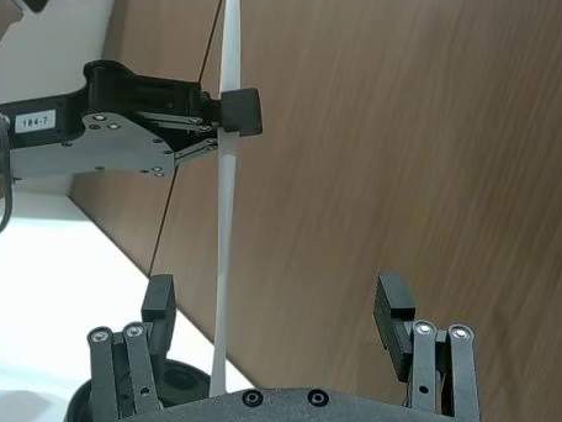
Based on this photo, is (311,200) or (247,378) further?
(247,378)

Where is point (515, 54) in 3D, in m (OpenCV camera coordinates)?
(0.151, -0.101, 0.319)

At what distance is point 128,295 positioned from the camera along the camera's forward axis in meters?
0.61

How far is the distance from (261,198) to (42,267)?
318 mm

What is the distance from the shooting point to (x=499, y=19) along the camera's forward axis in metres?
0.33

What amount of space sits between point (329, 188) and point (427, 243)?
0.10 meters

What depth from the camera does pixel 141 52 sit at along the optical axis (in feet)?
2.37

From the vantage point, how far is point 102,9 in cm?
80.0

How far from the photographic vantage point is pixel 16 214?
0.76 meters

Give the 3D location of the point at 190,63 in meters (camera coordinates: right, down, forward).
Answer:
(-0.117, -0.191, 0.614)

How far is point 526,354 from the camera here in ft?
1.01

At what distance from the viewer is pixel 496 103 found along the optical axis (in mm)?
327

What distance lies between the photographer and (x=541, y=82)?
0.31 meters

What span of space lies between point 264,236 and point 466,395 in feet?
1.20

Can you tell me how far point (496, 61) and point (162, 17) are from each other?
50.5cm

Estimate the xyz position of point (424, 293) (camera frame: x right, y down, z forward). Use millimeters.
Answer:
(102, 58, 359)

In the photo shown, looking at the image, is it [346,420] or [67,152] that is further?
[67,152]

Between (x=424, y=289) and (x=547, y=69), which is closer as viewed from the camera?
(x=547, y=69)

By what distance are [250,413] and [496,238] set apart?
0.852ft

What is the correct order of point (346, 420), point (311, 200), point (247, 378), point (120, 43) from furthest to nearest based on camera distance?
point (120, 43) > point (247, 378) > point (311, 200) > point (346, 420)

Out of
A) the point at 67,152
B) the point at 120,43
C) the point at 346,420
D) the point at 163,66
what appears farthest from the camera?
the point at 120,43

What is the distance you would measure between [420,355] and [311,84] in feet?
1.14

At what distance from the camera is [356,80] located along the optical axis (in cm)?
41.3
